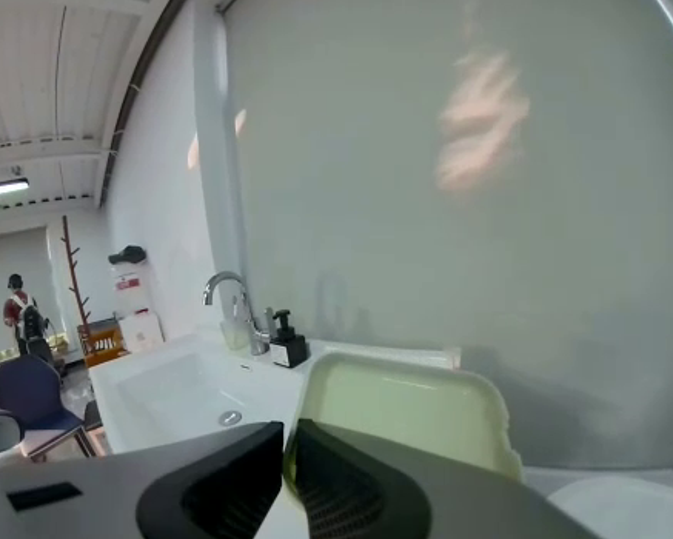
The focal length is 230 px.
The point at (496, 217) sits 478 mm from the camera.
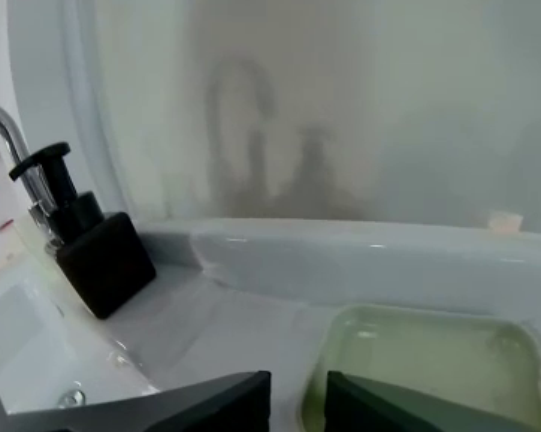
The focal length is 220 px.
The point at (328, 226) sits 153 mm from the camera.
